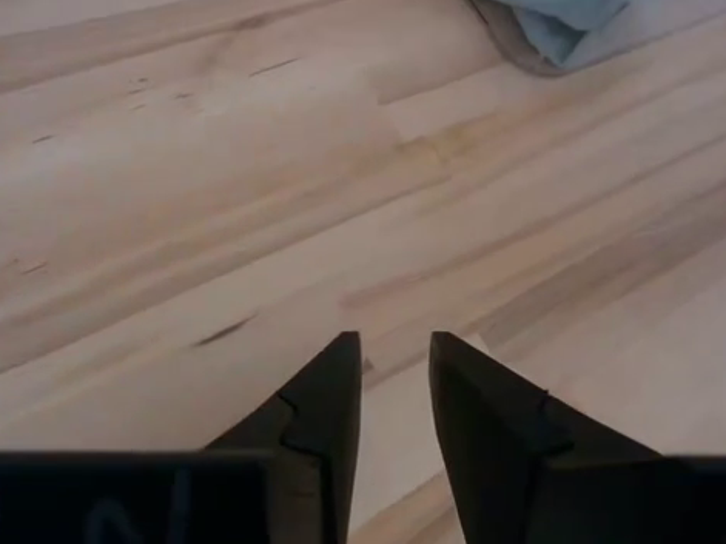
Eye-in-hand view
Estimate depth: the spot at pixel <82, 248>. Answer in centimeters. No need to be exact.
20 centimeters
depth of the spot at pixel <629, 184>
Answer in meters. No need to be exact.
0.27 meters
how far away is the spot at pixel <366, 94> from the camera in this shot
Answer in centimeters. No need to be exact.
25 centimeters
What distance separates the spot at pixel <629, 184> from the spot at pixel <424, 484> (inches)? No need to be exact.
8 inches
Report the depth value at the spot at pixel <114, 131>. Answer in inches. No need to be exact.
9 inches
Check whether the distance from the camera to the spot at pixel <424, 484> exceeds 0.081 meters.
Yes
